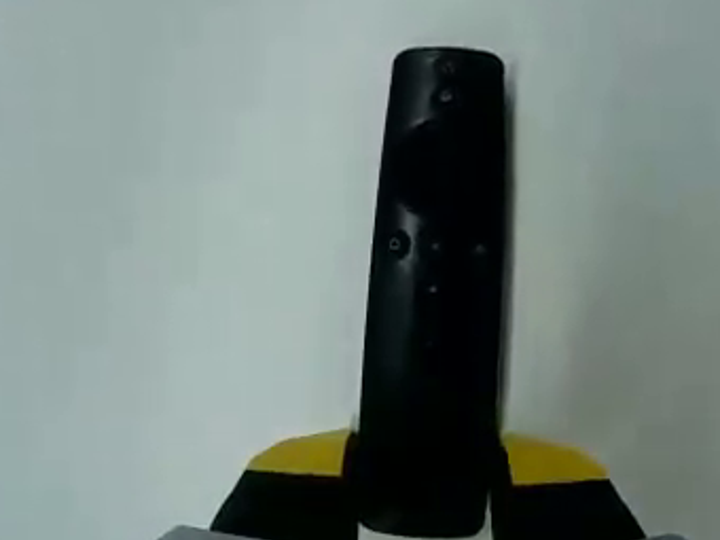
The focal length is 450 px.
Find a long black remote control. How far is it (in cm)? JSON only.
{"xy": [428, 439], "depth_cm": 10.1}
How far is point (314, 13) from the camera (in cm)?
16.6
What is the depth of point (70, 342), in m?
0.132
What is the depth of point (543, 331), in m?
0.131
